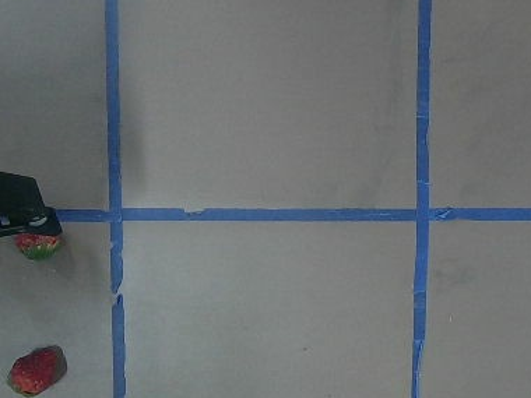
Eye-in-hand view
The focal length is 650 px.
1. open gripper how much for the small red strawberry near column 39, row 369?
Roughly 3.1 cm.
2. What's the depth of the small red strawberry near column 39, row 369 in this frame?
Roughly 50.6 cm.
